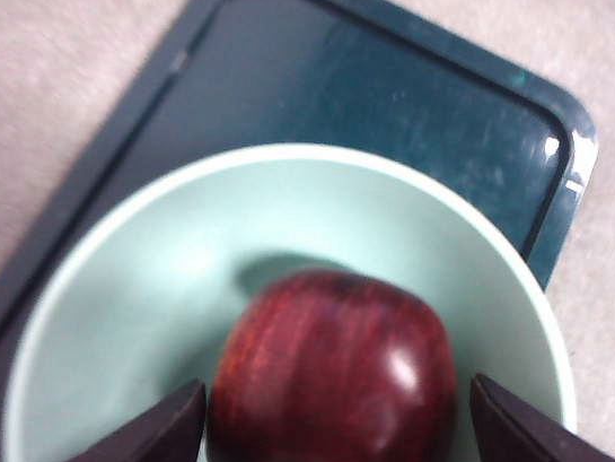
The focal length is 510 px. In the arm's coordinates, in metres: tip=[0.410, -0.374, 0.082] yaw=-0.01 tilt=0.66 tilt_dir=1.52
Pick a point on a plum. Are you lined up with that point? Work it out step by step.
Plum: at (334, 398)
Spot straight below the gripper: (344, 391)
Offset right in the picture ~ -0.002 m
Offset up in the picture ~ -0.002 m
Picture right, in the arm's axes = (cos(yaw), sin(yaw)) = (cos(-0.01), sin(-0.01)) = (1.000, -0.010)
Picture up, in the arm's axes = (-sin(yaw), cos(yaw)) = (0.010, 1.000)
Move = offset right * picture right + offset up * picture up = -0.002 * (1.000, -0.010) + (-0.002) * (0.010, 1.000) = (-0.002, -0.002) m
Goal = tip + move = (0.410, -0.374) + (-0.002, -0.002) = (0.408, -0.376) m
Distance to move = sqrt((-0.002)**2 + (-0.002)**2) = 0.003 m
Lined up (within 0.02 m)? 0.003 < 0.02, so yes
